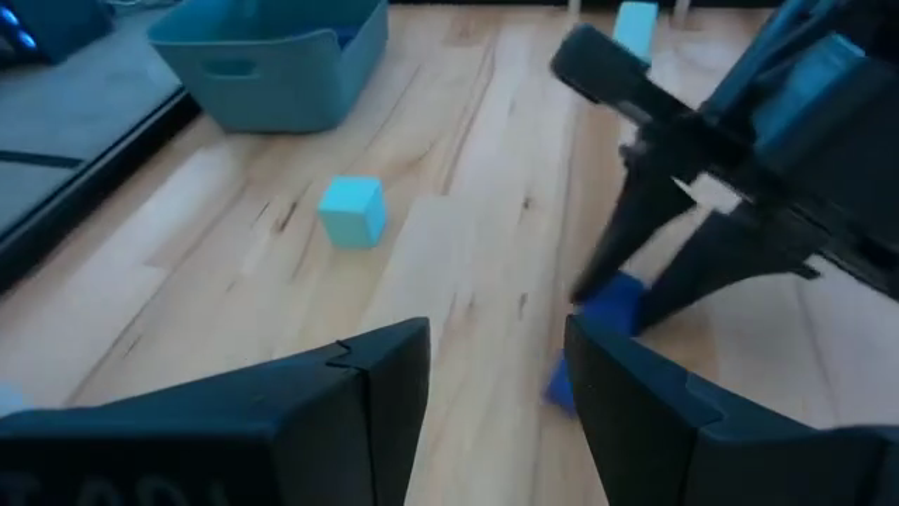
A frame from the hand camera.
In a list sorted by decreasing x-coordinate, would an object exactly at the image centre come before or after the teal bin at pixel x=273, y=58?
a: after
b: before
b

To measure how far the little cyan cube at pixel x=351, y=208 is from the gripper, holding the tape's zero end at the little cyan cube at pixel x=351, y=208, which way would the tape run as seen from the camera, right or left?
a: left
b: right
b

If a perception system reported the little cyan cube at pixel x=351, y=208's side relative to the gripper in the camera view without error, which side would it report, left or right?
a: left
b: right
a

